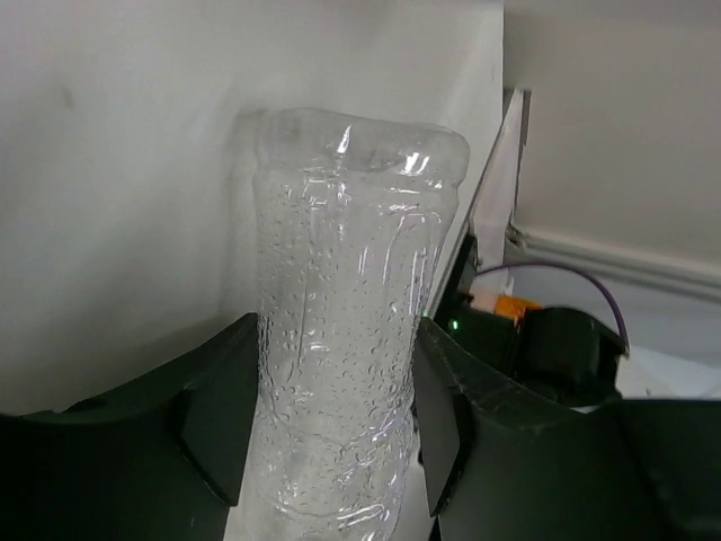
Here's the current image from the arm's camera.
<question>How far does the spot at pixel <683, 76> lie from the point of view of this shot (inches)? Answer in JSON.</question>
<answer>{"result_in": 16.8}</answer>
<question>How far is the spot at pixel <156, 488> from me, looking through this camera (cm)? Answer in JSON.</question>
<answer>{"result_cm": 7.1}</answer>
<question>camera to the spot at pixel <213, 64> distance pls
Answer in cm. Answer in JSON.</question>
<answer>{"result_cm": 11.3}</answer>
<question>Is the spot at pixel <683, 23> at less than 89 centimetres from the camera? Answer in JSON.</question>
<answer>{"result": true}</answer>
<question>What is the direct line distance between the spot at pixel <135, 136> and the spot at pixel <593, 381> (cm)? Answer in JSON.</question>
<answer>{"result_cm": 37.4}</answer>
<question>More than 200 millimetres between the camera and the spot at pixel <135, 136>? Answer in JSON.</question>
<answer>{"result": false}</answer>
